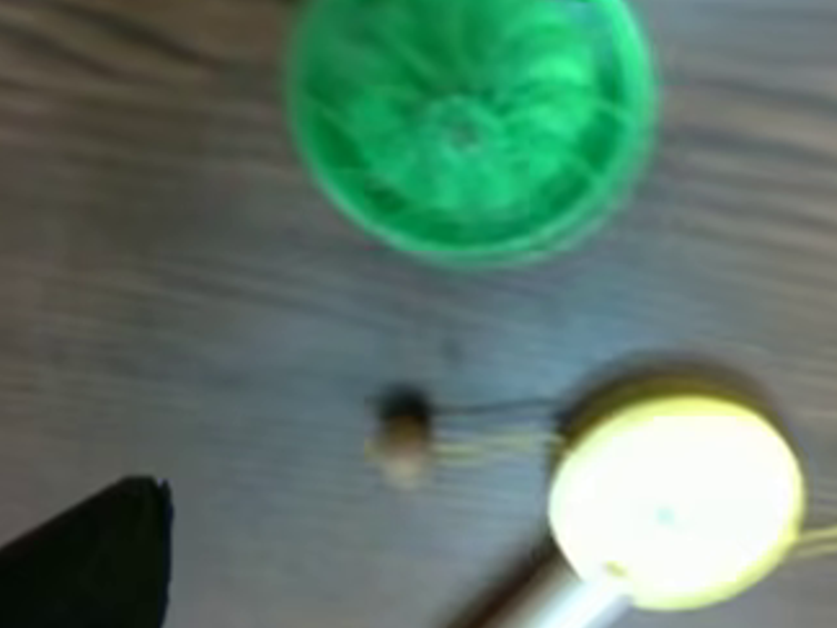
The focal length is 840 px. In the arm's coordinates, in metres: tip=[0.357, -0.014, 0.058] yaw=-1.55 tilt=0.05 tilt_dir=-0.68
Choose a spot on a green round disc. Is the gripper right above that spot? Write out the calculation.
Green round disc: pixel (468, 52)
Spot straight below the gripper: (517, 261)
Gap right in the image ≈ -0.008 m
Gap up in the image ≈ 0.044 m
Image right, in the arm's axes = (cos(yaw), sin(yaw)) = (cos(-1.55), sin(-1.55)) = (0.021, -1.000)
Image up, in the arm's axes = (-sin(yaw), cos(yaw)) = (1.000, 0.021)
Move = gap right × image right + gap up × image up = -0.008 × (0.021, -1.000) + 0.044 × (1.000, 0.021) = (0.044, 0.009) m
Target = tip + move = (0.357, -0.014) + (0.044, 0.009) = (0.401, -0.005) m
Distance to move = √(0.044² + 0.009²) = 0.045 m
Lined up (within 0.02 m)? 0.045 ≥ 0.02, so no
